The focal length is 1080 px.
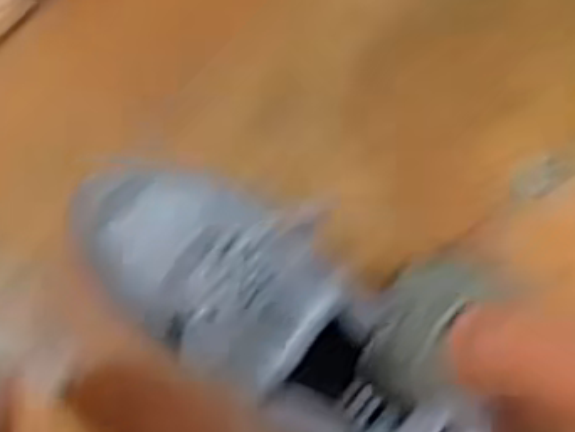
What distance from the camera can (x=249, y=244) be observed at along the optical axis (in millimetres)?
657

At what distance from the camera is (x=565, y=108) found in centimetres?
79.5

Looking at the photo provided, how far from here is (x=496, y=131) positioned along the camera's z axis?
31.05 inches

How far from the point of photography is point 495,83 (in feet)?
2.61

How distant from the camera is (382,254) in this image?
2.524 feet
